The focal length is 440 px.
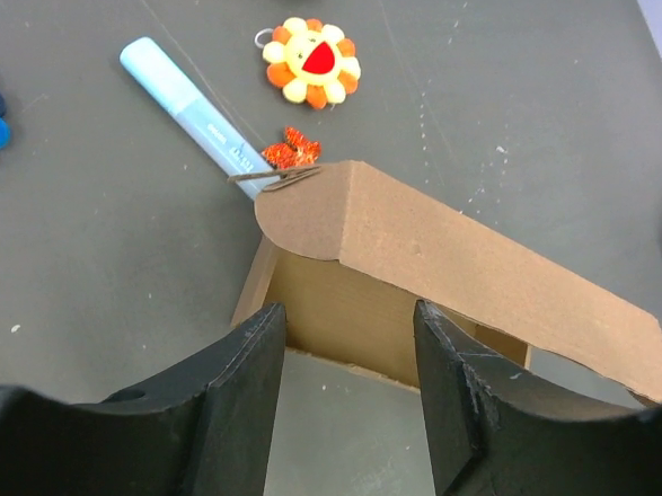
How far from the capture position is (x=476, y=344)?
4.07 inches

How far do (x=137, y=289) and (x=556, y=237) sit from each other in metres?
0.344

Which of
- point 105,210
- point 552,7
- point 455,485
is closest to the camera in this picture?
point 455,485

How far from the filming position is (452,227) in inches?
6.70

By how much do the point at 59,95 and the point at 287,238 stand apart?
7.53 inches

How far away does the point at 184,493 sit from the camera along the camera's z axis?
2.62 inches

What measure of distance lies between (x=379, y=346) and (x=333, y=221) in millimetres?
169

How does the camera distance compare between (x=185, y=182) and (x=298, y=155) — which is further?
(x=298, y=155)

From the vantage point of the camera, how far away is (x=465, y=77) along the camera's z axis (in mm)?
386

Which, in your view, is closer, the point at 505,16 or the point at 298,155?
the point at 298,155

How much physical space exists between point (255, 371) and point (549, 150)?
398mm

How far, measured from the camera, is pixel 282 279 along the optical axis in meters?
0.276

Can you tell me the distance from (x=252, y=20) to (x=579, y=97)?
340mm

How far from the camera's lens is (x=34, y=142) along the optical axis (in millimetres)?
243

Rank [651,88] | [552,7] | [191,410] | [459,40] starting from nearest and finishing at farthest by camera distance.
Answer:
[191,410] < [459,40] < [552,7] < [651,88]

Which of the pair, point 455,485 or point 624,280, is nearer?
point 455,485

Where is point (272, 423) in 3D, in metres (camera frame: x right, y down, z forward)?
(-0.017, 0.051, 0.127)

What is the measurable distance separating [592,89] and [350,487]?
45.6 centimetres

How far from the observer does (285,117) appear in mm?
307

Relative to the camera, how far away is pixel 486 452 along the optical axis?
70mm

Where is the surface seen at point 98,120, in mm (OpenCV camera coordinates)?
(-134, -74, 259)

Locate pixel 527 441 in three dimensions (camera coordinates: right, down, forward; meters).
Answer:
(0.024, 0.024, 0.053)

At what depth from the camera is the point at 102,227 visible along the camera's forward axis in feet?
0.810
